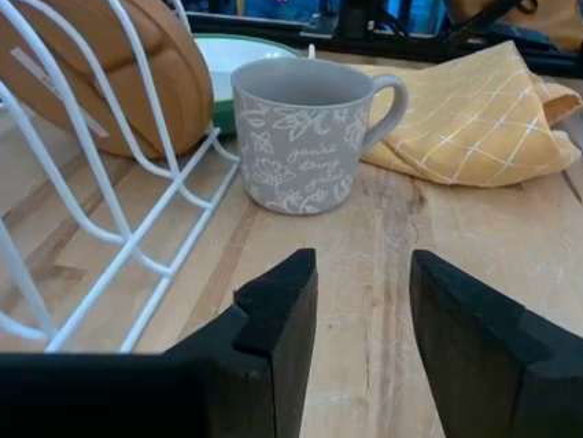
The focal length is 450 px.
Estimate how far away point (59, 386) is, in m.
0.04
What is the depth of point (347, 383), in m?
0.23
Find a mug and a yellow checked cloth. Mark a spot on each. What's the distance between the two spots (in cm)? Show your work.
Mug: pixel (302, 137), depth ~ 29.3 cm
Yellow checked cloth: pixel (473, 137), depth ~ 36.6 cm
Gap across the image ~ 14.1 cm
Depth gap = 36.6 - 29.3 = 7.3 cm
Distance = sqrt(gap across the image**2 + depth gap**2) = sqrt(14.1**2 + 7.3**2) = 15.9 cm
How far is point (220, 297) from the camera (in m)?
0.27
